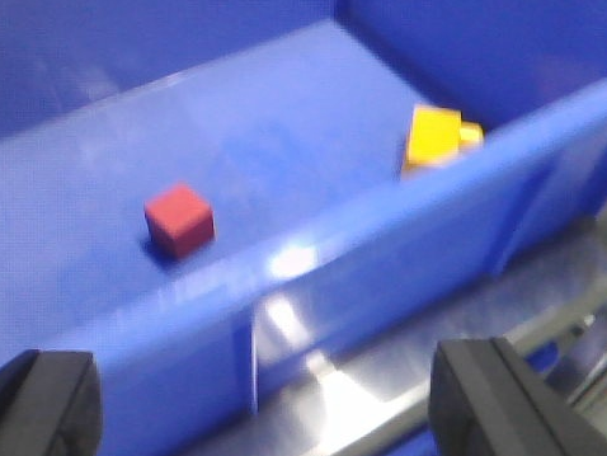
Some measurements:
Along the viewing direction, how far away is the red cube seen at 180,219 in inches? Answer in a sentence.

The depth is 16.6 inches.

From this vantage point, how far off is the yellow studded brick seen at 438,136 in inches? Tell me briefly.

18.9 inches, roughly.

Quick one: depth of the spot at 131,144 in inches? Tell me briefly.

Depth: 20.2 inches.

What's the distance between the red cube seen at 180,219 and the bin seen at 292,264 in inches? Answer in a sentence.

They're about 7.3 inches apart.

